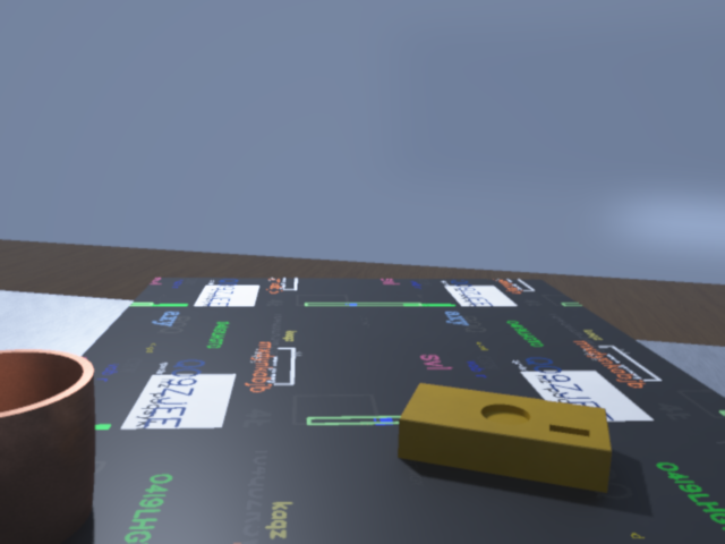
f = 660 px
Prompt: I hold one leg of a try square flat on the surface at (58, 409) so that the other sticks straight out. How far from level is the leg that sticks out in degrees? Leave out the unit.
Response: 0

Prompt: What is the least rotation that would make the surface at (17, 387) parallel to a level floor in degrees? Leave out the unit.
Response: 88

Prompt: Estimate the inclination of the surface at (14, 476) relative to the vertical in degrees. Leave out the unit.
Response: 3

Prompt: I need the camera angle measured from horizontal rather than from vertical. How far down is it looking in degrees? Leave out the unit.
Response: 12

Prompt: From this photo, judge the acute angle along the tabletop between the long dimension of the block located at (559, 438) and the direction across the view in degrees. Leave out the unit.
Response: 17

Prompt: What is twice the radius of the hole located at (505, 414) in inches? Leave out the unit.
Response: 1

